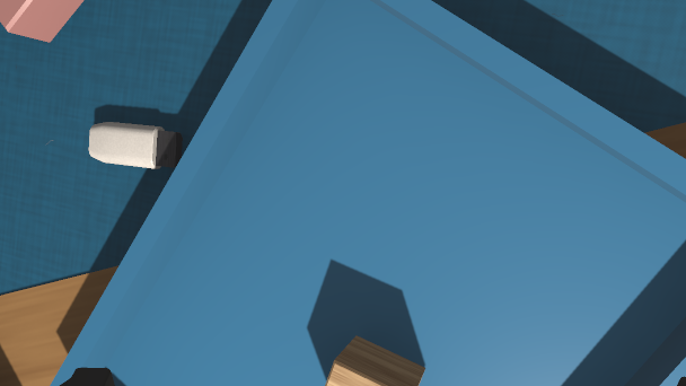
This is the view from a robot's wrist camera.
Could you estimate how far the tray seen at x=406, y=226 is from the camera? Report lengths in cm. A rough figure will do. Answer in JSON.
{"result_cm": 20}

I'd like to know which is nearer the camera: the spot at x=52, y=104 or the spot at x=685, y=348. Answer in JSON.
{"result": "spot at x=685, y=348"}

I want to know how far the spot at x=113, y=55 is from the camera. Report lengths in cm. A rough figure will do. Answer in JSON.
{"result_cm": 23}

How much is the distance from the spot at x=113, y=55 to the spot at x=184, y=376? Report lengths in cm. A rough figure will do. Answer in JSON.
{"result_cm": 14}

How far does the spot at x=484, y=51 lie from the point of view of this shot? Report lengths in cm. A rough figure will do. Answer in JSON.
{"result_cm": 17}

